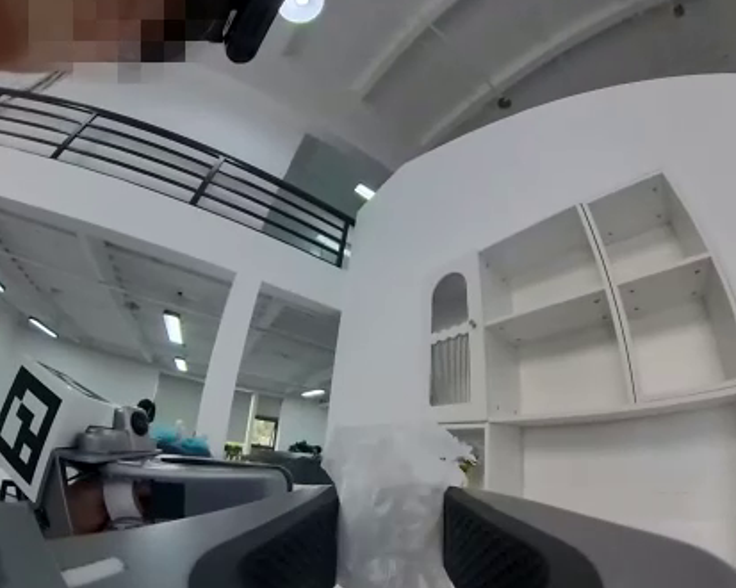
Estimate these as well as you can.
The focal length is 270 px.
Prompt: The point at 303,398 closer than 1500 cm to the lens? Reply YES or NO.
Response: YES.

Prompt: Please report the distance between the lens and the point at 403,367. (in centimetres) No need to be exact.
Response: The depth is 150 cm.

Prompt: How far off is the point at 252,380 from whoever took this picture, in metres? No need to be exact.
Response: Somewhere near 5.97 m.

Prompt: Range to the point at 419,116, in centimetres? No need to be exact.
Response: The point at 419,116 sits about 400 cm away.

